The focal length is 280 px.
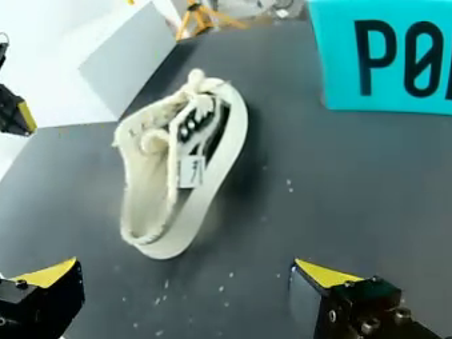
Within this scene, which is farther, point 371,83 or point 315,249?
point 371,83

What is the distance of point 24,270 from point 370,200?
1.659 ft

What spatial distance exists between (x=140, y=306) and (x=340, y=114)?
13.17 inches

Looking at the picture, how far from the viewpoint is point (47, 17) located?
130.5 centimetres

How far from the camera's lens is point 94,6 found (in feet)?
5.165

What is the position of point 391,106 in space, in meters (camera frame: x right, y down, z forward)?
(0.213, -0.078, 0.310)

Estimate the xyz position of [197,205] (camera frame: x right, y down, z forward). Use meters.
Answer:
(-0.031, 0.039, 0.311)

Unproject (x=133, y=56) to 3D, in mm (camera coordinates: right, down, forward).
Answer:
(-191, -243, 547)

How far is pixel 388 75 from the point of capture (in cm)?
27.8

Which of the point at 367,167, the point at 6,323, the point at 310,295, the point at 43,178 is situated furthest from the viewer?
the point at 43,178

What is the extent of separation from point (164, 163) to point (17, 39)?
1583 millimetres

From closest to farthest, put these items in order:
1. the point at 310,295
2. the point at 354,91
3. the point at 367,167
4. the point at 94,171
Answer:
the point at 310,295, the point at 367,167, the point at 354,91, the point at 94,171

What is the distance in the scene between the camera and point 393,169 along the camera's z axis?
271 mm

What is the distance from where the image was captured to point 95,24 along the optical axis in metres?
0.675

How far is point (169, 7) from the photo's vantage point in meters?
2.066

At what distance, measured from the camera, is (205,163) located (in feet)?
1.046

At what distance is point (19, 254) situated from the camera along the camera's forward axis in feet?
1.274

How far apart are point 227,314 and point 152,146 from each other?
0.201m

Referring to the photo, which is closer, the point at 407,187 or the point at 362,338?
the point at 362,338

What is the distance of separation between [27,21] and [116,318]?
1749 mm

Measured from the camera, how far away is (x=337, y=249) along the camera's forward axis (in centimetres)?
24.5

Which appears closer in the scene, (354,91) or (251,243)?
(251,243)

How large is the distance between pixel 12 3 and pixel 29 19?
0.165 meters
